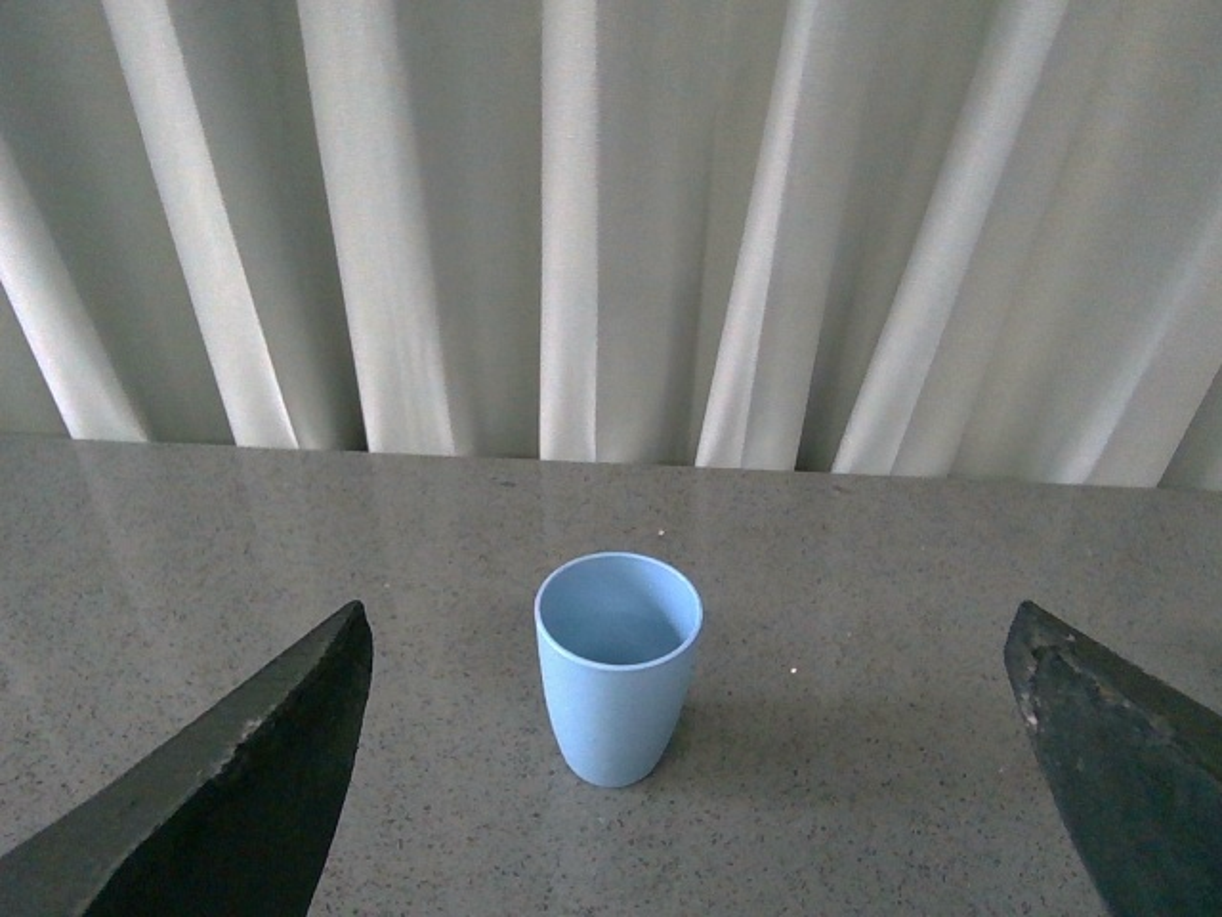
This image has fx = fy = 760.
- the blue cup width estimate: 2.7 inches
- the blue cup overall length: 4.6 inches
- the blue cup range from camera: 12.5 inches
